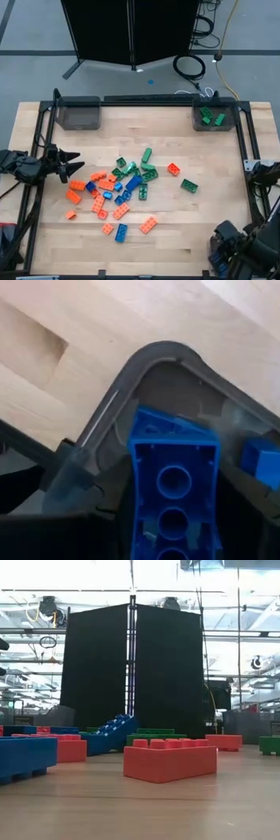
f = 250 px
Query: farther from camera: the oblong blue block at (173, 474) or pixel (268, 375)?
[A] pixel (268, 375)
[B] the oblong blue block at (173, 474)
Result: [A]
Query: Estimate the camera's range to the grey bin at (159, 354).
[A] 76.9 cm
[B] 10.3 cm
[C] 39.3 cm
[D] 20.1 cm
Result: [D]
Query: What distance separates pixel (117, 367) from the camera?
[A] 44.4 cm
[B] 9.6 cm
[C] 20.7 cm
Result: [C]
Query: which is nearer, pixel (73, 389) or pixel (203, 523)
[A] pixel (73, 389)
[B] pixel (203, 523)
Result: [B]
Query: Camera distance of pixel (254, 326)?
[A] 18.9 cm
[B] 11.5 cm
[C] 7.0 cm
Result: [A]
Query: If I'm looking through this camera, how far away is pixel (102, 459)?
[A] 22.9 cm
[B] 11.7 cm
Result: [A]
Query: I'd like the distance from the camera to pixel (232, 436).
[A] 78.4 cm
[B] 21.1 cm
[C] 11.0 cm
[D] 40.7 cm
Result: [B]
